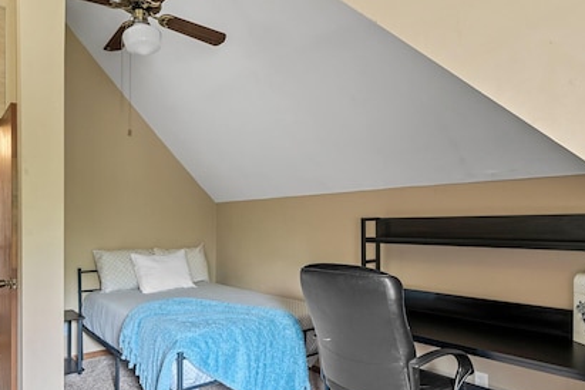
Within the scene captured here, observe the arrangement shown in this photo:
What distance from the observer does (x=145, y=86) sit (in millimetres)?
3836

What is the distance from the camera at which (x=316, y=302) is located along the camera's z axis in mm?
2038

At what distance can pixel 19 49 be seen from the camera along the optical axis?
2.26m

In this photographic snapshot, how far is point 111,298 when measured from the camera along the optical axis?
3.24 meters

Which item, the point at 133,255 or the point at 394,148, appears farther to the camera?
the point at 133,255

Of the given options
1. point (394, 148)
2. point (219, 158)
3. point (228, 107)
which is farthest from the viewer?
point (219, 158)

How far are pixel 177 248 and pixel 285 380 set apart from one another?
219cm

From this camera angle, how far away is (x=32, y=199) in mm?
2213

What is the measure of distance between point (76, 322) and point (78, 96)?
2.09 m

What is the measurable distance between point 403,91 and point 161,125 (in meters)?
2.52

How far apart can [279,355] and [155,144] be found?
2.65 metres

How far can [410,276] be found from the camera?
3.03 metres

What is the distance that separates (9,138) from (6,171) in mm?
246

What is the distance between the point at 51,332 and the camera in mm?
2239

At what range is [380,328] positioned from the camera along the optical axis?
1.84 metres

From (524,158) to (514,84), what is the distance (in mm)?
1800

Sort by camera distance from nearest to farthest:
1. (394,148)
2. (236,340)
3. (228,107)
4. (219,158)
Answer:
1. (236,340)
2. (394,148)
3. (228,107)
4. (219,158)

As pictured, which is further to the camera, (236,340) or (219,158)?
(219,158)

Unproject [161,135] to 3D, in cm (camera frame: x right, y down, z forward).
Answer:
(-139, -61, 427)

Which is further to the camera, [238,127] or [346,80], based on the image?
[238,127]

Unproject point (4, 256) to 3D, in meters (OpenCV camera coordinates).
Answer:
(-1.90, 0.40, 2.47)

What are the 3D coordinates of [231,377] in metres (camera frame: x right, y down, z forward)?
(-0.37, 1.10, 2.37)

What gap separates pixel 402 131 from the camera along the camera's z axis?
9.06 ft
